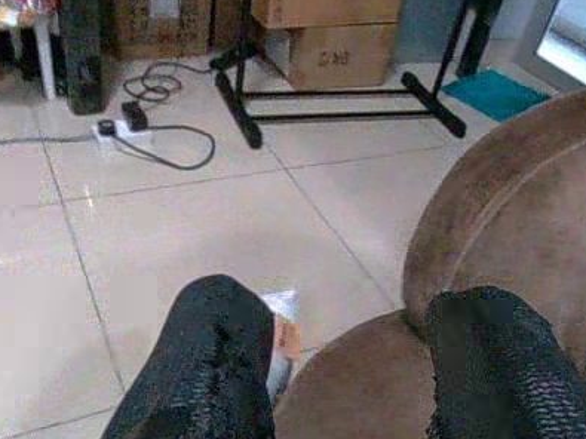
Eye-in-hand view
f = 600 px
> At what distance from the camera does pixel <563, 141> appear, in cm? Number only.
56.6
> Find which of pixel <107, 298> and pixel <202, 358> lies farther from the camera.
pixel <107, 298>
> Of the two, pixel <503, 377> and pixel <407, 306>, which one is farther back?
pixel <407, 306>
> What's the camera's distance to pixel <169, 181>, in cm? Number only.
144.4
